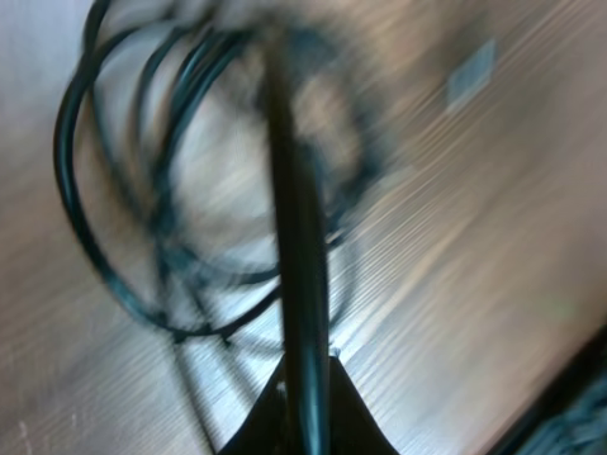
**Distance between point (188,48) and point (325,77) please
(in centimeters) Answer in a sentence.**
Taking depth into account, point (188,48) and point (325,77) are 6.6 centimeters apart.

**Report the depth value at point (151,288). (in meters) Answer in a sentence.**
From the lens, point (151,288) is about 0.194 meters away.

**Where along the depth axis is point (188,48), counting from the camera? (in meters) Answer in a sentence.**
Seen from the camera, point (188,48) lies at a depth of 0.177 meters.

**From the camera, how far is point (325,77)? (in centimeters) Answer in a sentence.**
From the lens, point (325,77) is about 20.5 centimeters away.

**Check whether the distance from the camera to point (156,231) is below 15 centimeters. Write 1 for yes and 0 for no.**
0

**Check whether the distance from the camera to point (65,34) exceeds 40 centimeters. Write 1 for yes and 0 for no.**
0

